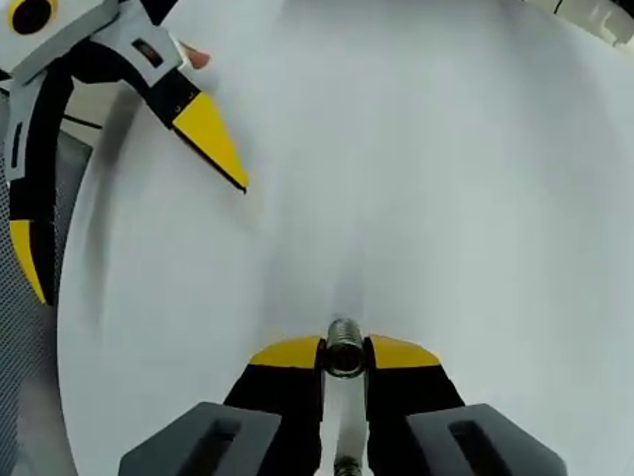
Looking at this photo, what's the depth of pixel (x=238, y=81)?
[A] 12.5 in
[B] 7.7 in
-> B
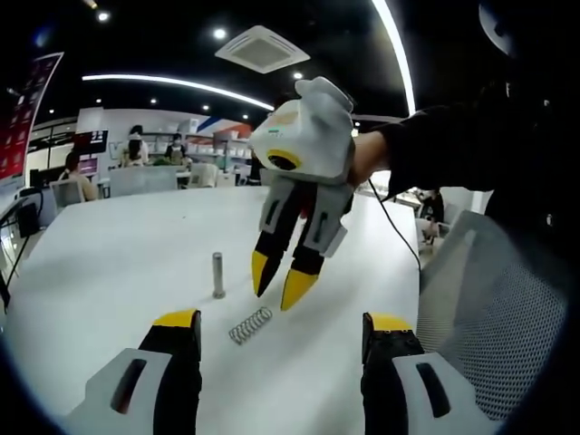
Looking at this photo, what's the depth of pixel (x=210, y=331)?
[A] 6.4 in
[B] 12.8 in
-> A
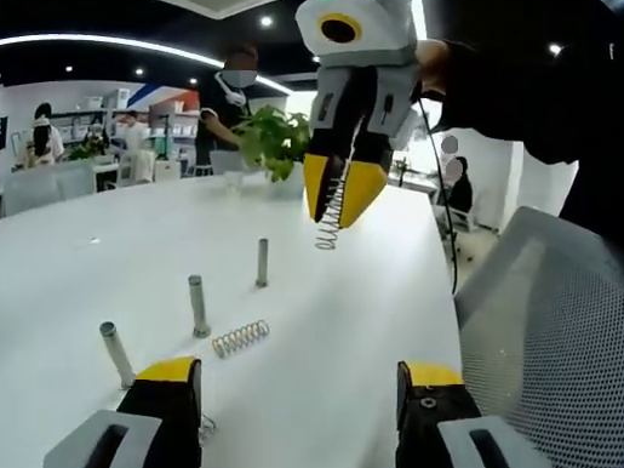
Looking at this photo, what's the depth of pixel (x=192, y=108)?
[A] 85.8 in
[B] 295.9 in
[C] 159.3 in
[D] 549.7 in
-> C
